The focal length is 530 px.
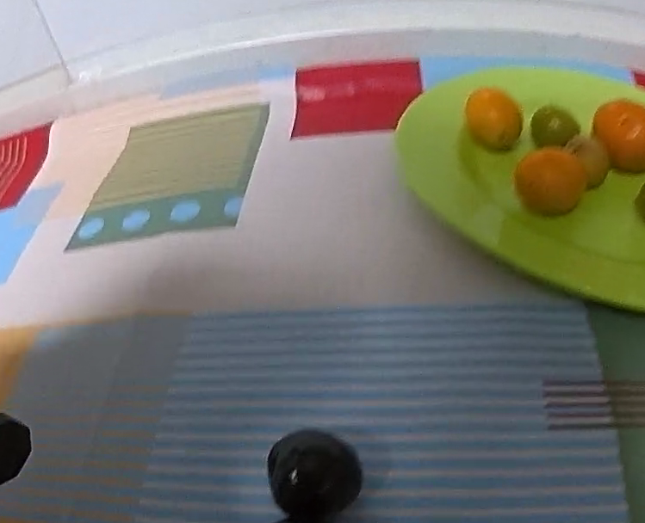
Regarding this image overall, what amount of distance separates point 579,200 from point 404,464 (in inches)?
5.70

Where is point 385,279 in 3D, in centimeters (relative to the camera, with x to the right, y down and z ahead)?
(2.6, 0.7, 21.9)

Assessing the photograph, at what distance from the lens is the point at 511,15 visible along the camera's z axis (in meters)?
0.326

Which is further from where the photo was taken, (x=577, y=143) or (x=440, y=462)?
(x=577, y=143)

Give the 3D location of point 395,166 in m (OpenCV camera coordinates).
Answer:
(0.039, -0.052, 0.280)

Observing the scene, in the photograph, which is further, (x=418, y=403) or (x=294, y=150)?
(x=294, y=150)

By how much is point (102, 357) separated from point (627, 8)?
1.314 feet

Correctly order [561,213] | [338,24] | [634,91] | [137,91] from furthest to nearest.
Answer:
1. [137,91]
2. [338,24]
3. [634,91]
4. [561,213]

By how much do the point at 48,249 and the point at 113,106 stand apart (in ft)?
0.492

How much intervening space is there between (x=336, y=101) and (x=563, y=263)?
19.5 cm

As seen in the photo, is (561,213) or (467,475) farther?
(561,213)

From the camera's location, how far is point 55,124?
1.267 ft

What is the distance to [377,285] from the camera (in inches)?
8.53

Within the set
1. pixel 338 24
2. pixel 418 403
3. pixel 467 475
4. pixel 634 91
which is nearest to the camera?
pixel 467 475

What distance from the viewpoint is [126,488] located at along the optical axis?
0.163 meters

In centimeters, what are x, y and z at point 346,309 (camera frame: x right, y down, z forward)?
(1.0, 1.9, 21.0)

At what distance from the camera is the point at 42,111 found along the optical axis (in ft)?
1.273

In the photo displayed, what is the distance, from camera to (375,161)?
286mm

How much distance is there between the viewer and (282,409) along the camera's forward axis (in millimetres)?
179

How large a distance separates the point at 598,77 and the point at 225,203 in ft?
0.832

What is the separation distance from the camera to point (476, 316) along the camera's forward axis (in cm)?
19.8

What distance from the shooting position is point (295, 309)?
214 mm

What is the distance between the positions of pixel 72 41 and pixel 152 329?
0.283m
